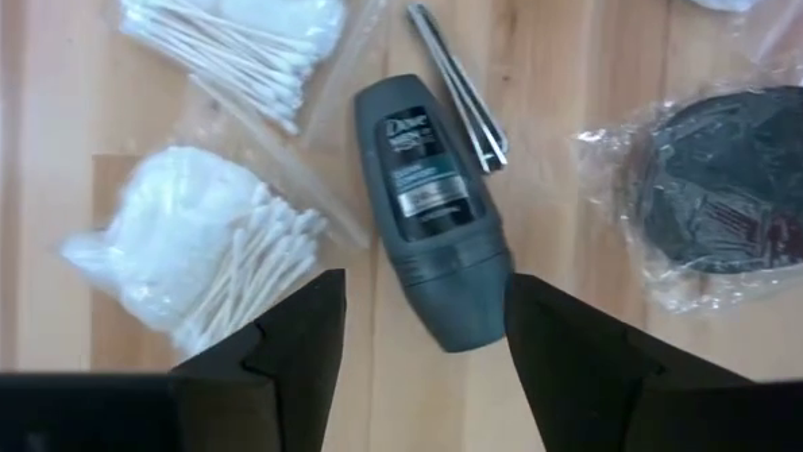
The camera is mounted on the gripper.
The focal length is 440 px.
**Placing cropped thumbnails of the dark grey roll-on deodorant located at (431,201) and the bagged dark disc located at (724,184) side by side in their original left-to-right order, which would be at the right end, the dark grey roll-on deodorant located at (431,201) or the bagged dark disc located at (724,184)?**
the bagged dark disc

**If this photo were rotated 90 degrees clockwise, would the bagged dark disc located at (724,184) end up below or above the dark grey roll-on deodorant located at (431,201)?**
below

